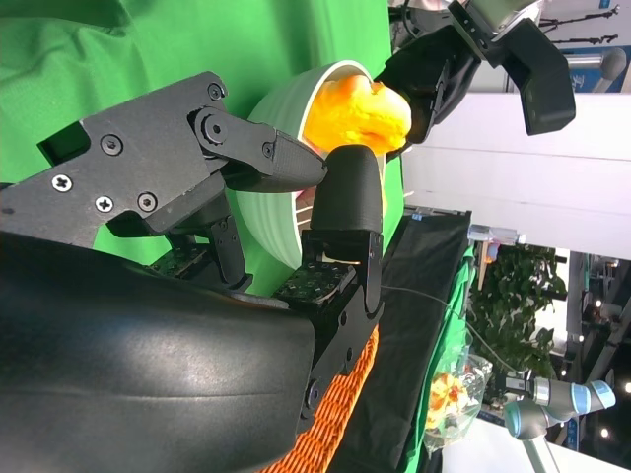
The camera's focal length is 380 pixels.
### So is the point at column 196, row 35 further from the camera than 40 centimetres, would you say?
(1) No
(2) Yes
1

